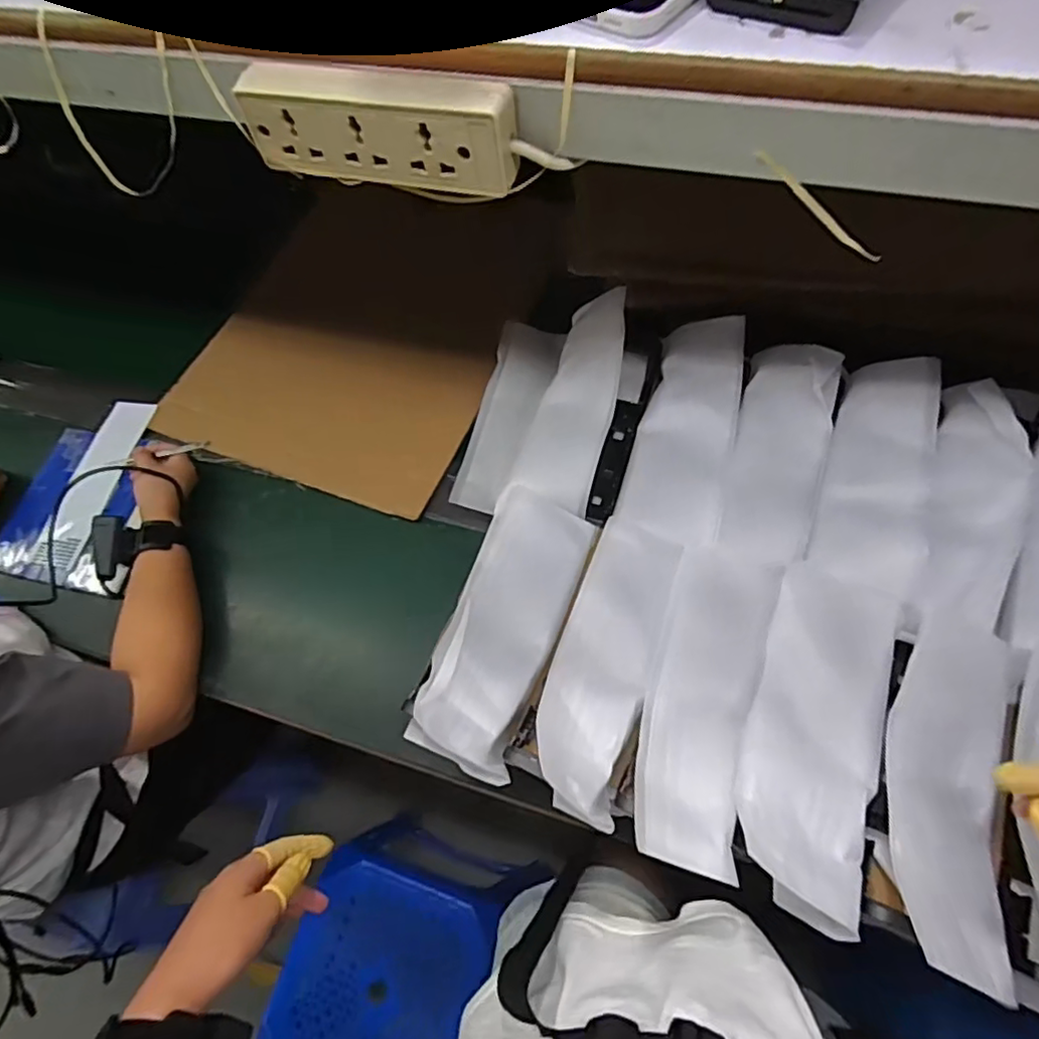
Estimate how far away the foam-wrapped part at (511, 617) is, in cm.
52.1
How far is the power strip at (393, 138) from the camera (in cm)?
37.0
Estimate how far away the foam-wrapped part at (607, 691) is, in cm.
49.7
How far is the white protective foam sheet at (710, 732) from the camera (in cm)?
47.2
